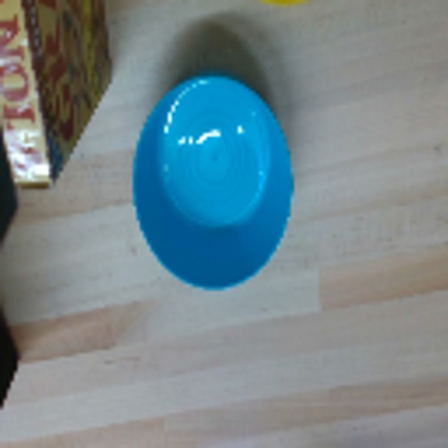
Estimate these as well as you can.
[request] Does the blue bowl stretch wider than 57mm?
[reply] yes
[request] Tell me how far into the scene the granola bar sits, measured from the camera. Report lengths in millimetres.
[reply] Roughly 229mm.
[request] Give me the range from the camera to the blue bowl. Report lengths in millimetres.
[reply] It's 353mm away.
